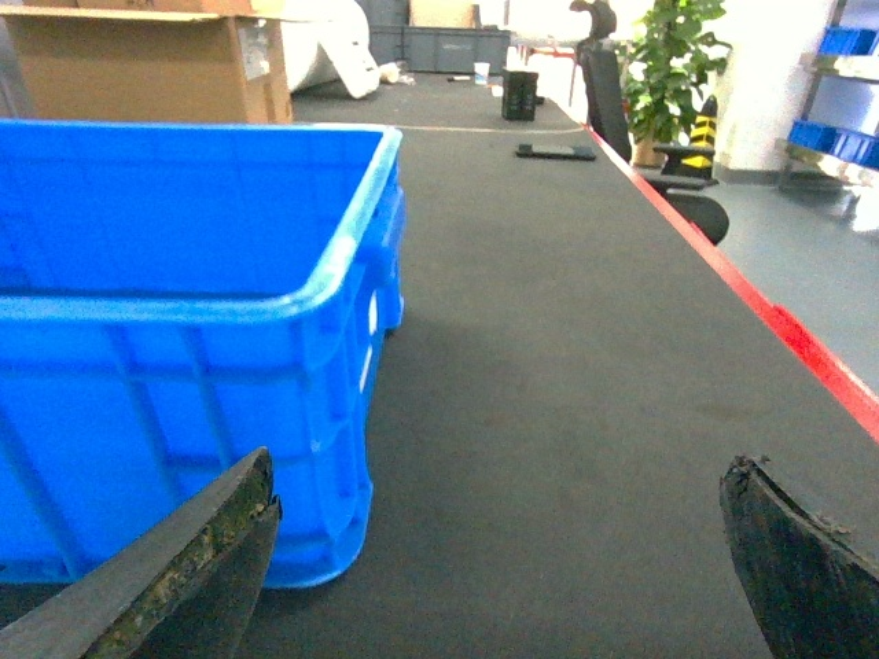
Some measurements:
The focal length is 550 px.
[INFO] the crate seen at (166, 364) horizontal side vs hand: Left.
[INFO] forward gap from the gripper tips along the approach axis to the crate seen at (166, 364): 4.1 inches.
